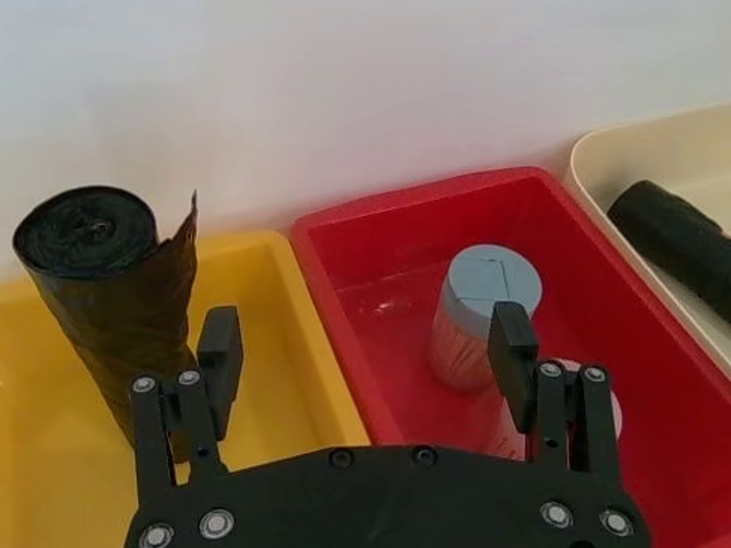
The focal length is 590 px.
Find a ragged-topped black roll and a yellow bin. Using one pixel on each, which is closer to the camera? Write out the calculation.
Ragged-topped black roll: pixel (113, 284), depth ≈ 20.0 cm
Yellow bin: pixel (30, 472), depth ≈ 31.6 cm
Comparison: 20.0 < 31.6
Answer: ragged-topped black roll
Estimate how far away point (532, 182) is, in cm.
40.6
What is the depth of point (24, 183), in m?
0.280
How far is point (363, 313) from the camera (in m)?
0.401
